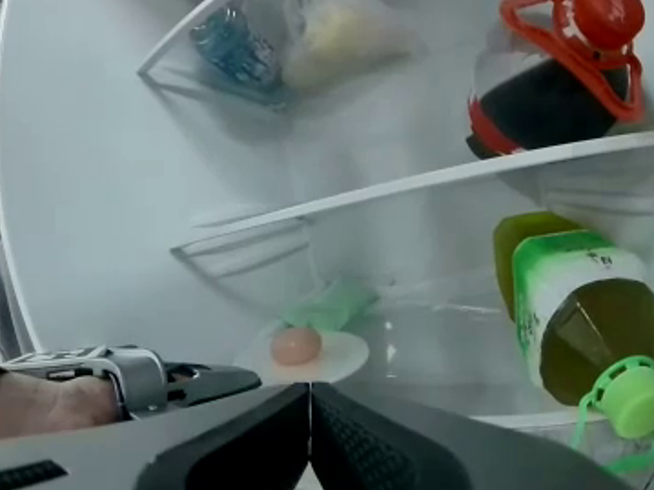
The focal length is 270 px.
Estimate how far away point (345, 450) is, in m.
0.080
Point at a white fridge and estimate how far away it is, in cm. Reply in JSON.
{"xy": [91, 142], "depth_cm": 20.3}
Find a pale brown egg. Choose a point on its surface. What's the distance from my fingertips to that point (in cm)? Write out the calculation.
Where the fingertips would meet: at (293, 387), depth ≈ 10.7 cm
Pale brown egg: at (296, 341), depth ≈ 29.6 cm
Ahead = object depth - fingertip depth = 29.6 - 10.7 = 18.9 cm
Right of the fingertips ≈ -0.9 cm
Down from the fingertips ≈ 3.9 cm
Total distance = √(ahead² + right² + down²) = √(18.9² + (-0.9)² + 3.9²) = 19.3 cm
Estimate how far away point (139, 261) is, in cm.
24.2
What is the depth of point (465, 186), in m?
0.385
